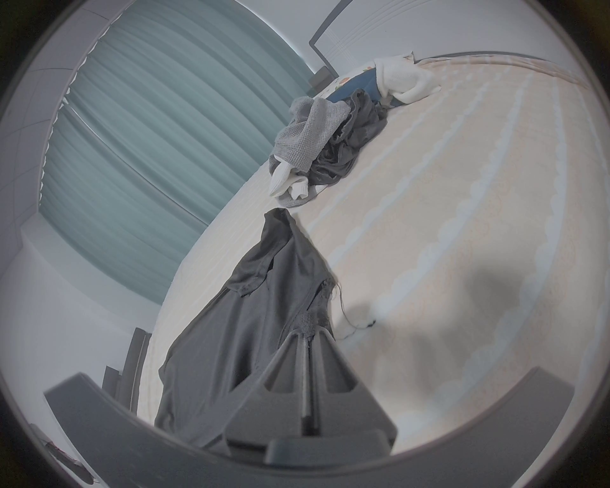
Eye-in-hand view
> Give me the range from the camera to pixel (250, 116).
About 1123 millimetres from the camera.
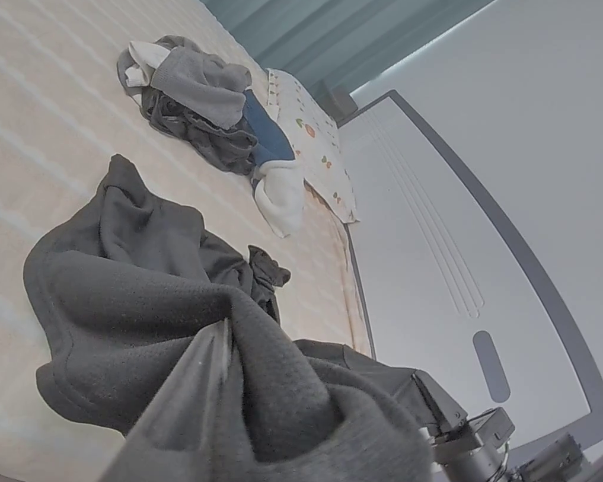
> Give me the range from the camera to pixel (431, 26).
About 1453 millimetres from the camera.
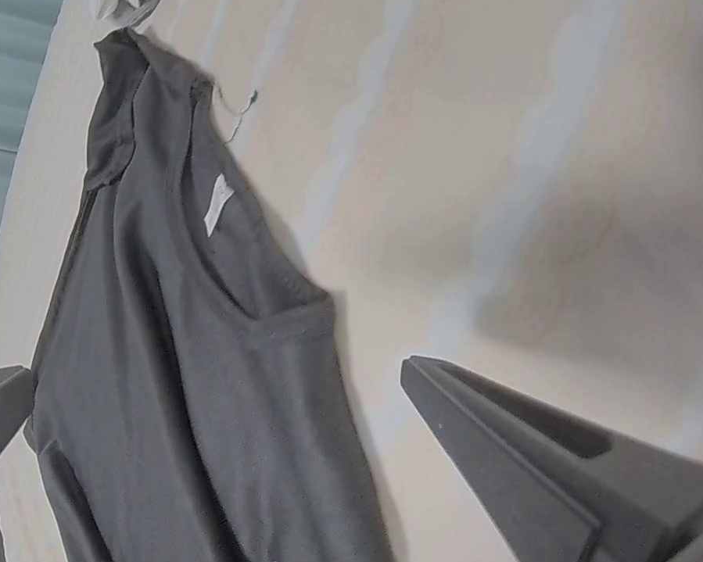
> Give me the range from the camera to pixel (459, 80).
About 136 millimetres from the camera.
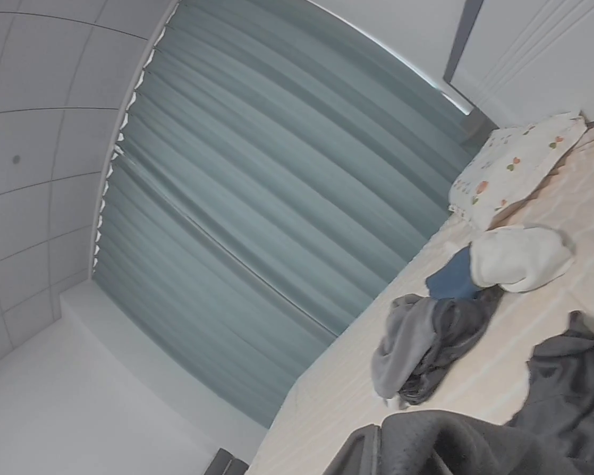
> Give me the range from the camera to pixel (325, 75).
About 1605 millimetres from the camera.
